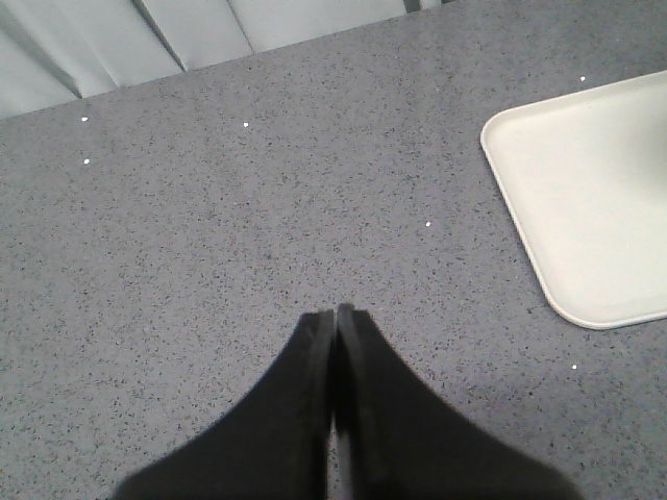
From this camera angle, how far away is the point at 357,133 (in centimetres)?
52.0

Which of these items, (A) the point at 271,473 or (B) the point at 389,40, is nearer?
(A) the point at 271,473

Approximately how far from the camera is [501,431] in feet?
1.11

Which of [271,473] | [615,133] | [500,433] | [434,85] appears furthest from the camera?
[434,85]

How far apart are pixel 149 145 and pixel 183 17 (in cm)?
15.0

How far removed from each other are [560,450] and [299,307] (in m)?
0.21

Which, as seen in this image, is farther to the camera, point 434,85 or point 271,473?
point 434,85

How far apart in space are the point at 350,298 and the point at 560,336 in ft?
0.52

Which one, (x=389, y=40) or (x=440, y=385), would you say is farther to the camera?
(x=389, y=40)

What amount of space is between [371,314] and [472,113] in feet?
0.75

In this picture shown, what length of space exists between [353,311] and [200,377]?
0.32 meters

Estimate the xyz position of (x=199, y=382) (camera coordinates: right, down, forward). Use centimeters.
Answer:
(-10.6, 12.3, 40.5)

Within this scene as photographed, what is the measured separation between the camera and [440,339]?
0.38 m

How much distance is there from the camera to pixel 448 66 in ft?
1.79

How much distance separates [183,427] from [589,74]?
0.48 meters

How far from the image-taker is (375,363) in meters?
0.09

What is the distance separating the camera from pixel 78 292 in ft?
1.58

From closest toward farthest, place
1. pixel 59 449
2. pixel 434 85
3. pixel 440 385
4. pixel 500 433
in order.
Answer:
1. pixel 500 433
2. pixel 440 385
3. pixel 59 449
4. pixel 434 85

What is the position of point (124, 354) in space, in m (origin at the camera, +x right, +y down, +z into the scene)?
(-0.177, 0.108, 0.434)

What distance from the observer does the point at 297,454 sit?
0.213 ft

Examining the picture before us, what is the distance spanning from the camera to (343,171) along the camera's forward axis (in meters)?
0.50

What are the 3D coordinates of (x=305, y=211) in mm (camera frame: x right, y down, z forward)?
(-27, -14, 478)

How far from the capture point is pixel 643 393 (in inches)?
13.17
